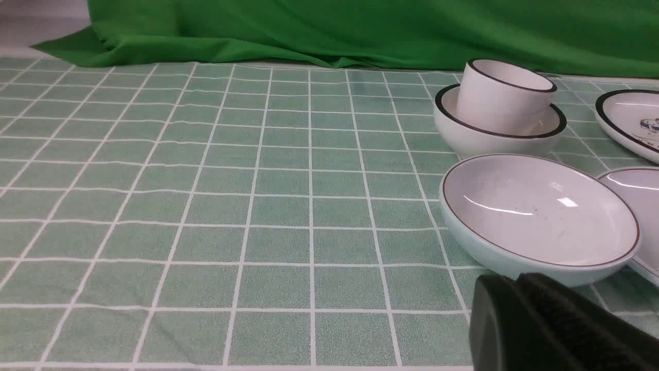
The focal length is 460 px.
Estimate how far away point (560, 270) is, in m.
0.266
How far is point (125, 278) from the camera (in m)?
0.284
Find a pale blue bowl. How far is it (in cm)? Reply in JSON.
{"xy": [536, 211], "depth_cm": 37.4}
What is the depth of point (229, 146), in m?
0.421
